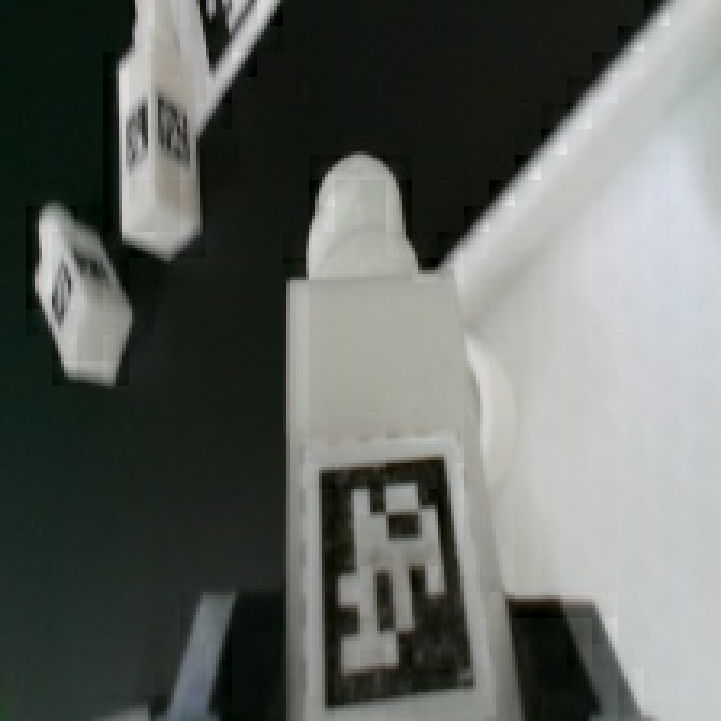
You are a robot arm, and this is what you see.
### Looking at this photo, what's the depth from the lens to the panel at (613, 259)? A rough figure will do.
Depth: 17 cm.

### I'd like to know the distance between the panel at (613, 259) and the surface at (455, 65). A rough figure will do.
About 8 cm, straight-line.

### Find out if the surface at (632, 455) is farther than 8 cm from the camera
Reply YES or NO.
YES

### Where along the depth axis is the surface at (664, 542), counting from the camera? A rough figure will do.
It's roughly 16 cm from the lens.

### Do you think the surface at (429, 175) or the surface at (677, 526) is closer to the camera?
The surface at (677, 526) is nearer.

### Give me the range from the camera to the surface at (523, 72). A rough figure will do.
Around 19 cm.

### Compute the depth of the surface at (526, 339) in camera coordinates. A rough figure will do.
The surface at (526, 339) sits about 18 cm away.

